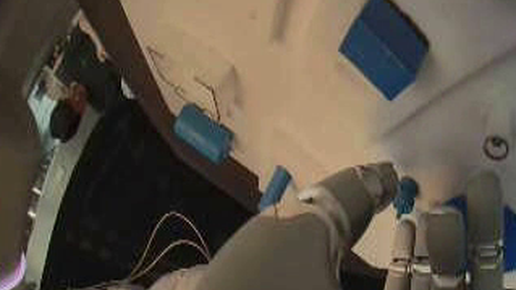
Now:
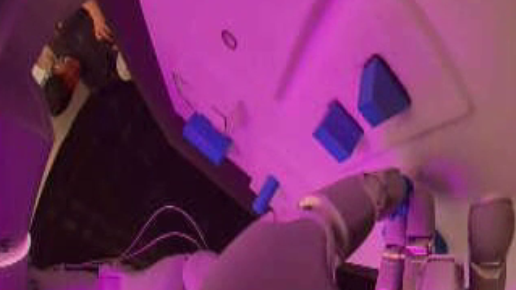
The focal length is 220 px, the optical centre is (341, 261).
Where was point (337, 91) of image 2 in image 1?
out of view
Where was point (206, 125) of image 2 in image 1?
[200, 116]
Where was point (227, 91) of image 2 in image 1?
[213, 57]
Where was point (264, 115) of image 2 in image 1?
[263, 80]
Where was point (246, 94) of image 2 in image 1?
[238, 54]
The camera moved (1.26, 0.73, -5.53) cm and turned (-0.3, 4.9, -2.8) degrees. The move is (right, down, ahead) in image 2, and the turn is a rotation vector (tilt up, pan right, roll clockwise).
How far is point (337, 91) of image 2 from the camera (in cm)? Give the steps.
Match in image 1: out of view, so can't triangulate
Depth by eye ~ 10.0 cm
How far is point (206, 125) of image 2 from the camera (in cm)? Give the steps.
Match in image 1: (200, 116)
Lens distortion: too large to triangulate
Depth by eye ~ 21.9 cm
